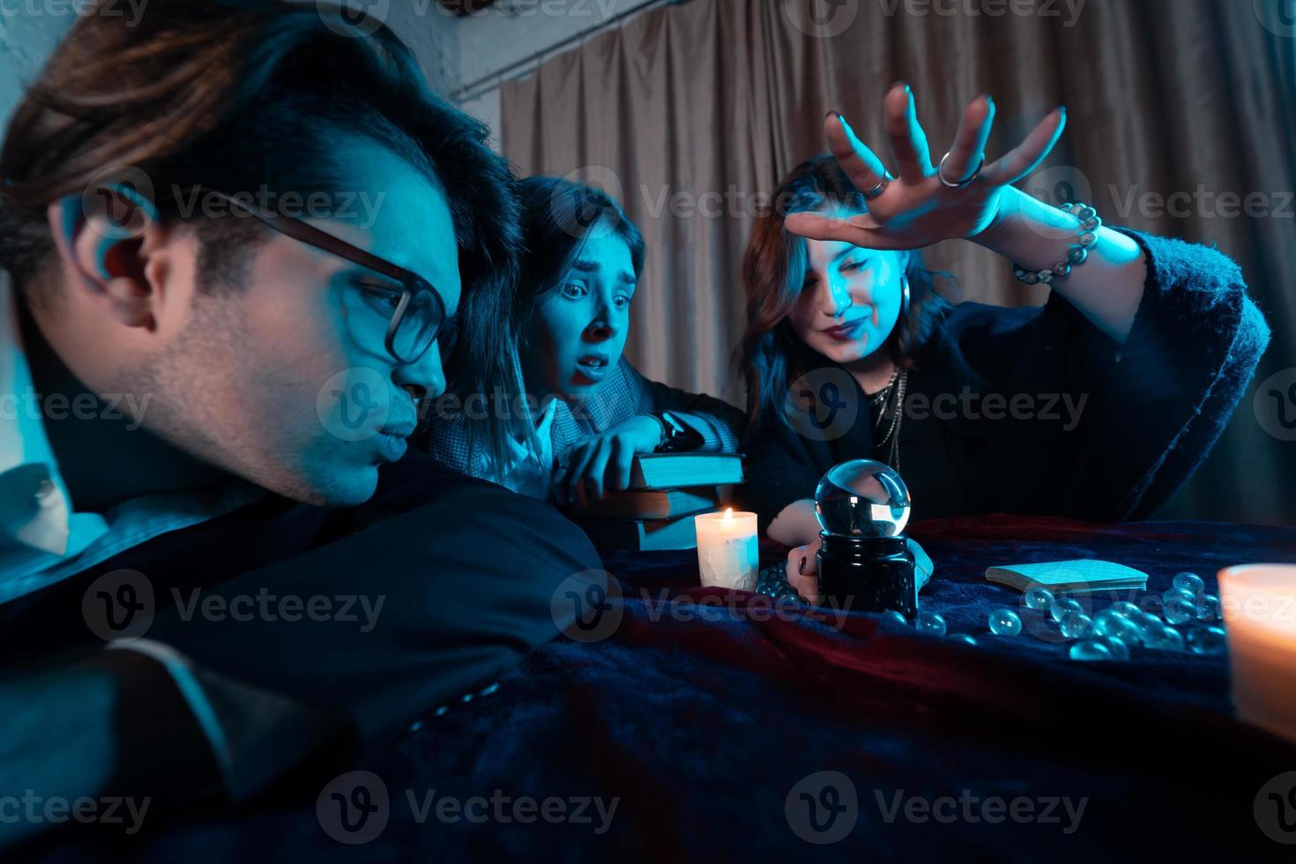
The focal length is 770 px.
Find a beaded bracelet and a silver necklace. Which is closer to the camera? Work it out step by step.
Beaded bracelet: pixel (1073, 253), depth ≈ 66.4 cm
Silver necklace: pixel (895, 411), depth ≈ 93.9 cm
Compare the depths: 66.4 < 93.9
Answer: beaded bracelet
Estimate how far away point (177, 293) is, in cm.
41.5
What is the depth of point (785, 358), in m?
0.988
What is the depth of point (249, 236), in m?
0.429
